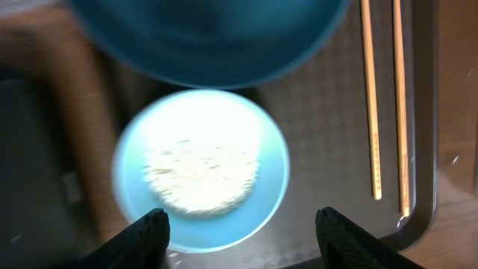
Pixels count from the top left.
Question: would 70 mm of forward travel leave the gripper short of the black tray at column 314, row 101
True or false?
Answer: True

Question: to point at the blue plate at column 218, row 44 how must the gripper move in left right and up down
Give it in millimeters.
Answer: 18 left, 51 up

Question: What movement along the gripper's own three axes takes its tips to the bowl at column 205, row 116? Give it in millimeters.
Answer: 28 left, 1 up, 109 forward

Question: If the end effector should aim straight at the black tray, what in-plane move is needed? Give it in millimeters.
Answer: 70 right, 0 up

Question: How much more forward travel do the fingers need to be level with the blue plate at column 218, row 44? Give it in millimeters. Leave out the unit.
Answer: 139

